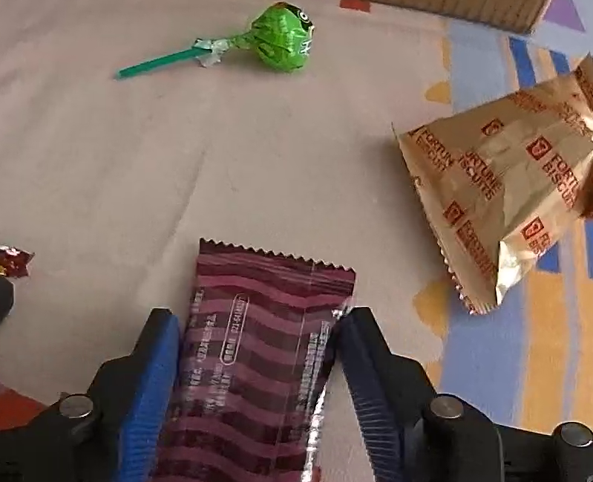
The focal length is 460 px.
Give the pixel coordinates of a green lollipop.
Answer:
(283,38)

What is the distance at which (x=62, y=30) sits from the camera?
178mm

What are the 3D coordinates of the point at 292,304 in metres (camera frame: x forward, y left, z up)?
(0.124, 0.001, -0.017)

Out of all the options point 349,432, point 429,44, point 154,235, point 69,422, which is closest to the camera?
point 69,422

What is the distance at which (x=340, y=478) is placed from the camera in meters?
0.112

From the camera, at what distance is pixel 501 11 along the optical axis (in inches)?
6.92

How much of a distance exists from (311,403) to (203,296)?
41 millimetres

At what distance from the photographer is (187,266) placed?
13.5 cm

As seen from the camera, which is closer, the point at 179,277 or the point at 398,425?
the point at 398,425

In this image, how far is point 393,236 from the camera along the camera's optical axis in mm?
142

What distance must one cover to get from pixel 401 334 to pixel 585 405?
0.227 ft

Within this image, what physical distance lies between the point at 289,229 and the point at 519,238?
2.75 inches

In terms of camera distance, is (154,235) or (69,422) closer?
(69,422)

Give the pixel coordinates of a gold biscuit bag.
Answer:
[528, 176]

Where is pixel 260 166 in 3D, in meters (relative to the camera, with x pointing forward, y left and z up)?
(0.151, 0.012, 0.025)

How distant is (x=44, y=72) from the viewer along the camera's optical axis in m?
0.167

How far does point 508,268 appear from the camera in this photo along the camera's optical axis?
12.6cm

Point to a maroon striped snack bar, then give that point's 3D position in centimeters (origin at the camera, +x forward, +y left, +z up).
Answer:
(254, 421), at (11.0, 1.0, -4.6)

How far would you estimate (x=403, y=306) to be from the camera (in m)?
0.133

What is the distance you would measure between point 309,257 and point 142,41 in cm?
11.9
